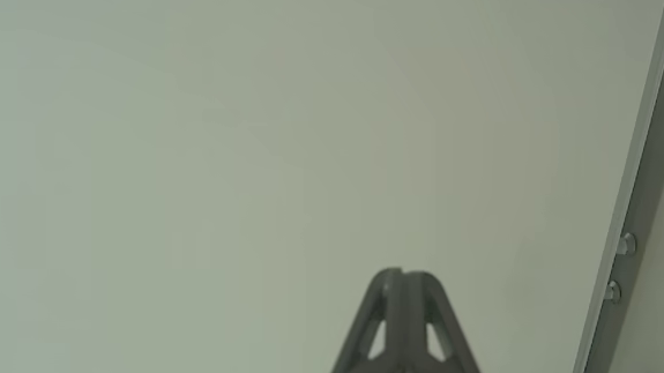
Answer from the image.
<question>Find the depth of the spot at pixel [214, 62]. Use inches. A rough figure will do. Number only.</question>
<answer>26</answer>
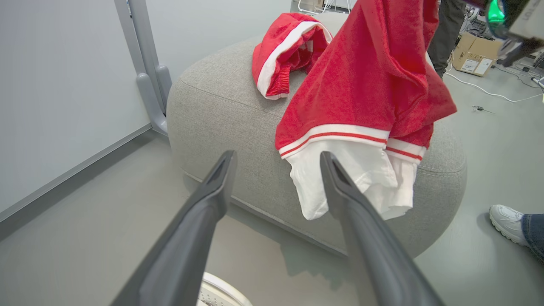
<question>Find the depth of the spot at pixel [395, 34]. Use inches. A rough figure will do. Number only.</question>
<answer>6</answer>
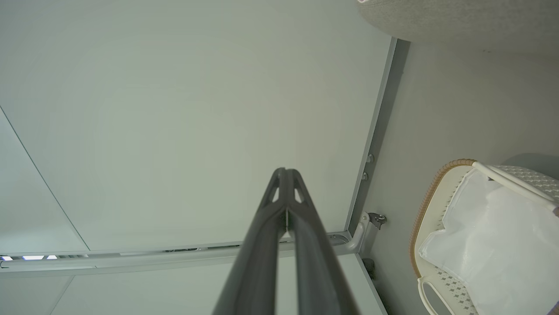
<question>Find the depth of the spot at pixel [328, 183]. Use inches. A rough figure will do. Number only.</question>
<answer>34</answer>
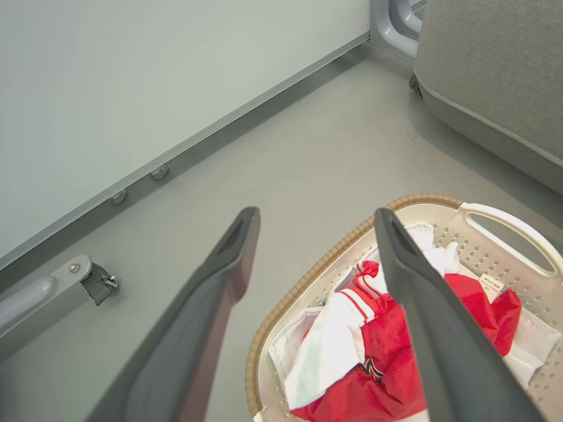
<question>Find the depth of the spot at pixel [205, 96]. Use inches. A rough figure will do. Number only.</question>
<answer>20</answer>
